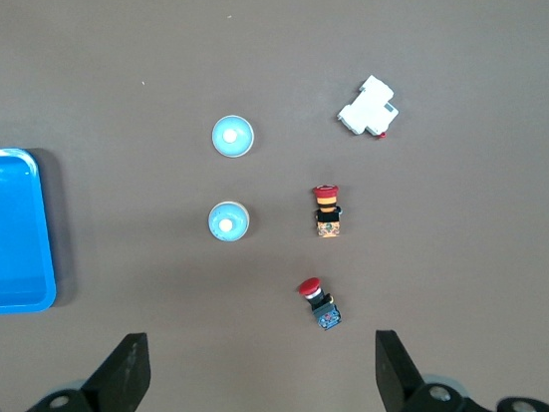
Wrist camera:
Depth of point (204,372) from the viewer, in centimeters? 67.1 cm.
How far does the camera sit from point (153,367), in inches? 26.6 in.
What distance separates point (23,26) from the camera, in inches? Approximately 23.5 in.
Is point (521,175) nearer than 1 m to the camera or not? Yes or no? Yes.
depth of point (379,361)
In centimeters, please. About 14.1 cm.
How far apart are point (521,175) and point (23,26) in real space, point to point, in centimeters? roughly 80.7 cm
